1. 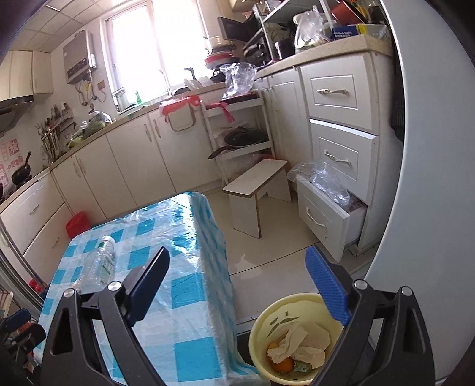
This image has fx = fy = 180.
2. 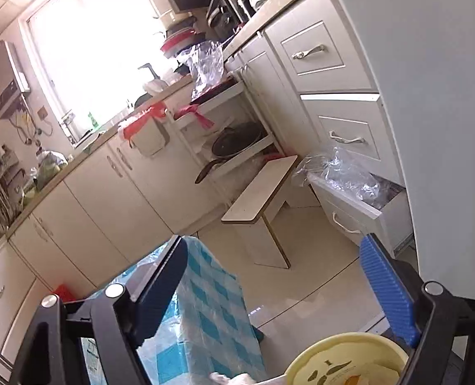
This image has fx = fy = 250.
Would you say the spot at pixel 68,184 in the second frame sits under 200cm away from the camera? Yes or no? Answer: Yes.
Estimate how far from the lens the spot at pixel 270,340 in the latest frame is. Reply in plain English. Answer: Somewhere near 68cm.
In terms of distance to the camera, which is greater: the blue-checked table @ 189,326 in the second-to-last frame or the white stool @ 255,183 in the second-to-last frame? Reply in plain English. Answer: The white stool lies farther out.
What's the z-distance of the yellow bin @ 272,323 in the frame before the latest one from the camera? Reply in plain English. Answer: 39cm, roughly.
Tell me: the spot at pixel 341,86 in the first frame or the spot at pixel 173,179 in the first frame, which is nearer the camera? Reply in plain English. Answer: It's the spot at pixel 341,86 in the first frame.
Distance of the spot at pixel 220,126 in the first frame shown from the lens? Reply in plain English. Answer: Its depth is about 114cm.
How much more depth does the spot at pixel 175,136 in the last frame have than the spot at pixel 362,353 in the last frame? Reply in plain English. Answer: About 92cm.
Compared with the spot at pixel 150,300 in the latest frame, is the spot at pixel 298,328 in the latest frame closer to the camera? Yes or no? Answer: No.
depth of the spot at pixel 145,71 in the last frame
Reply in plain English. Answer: Estimated at 156cm.
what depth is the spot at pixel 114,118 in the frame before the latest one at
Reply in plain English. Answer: About 140cm.
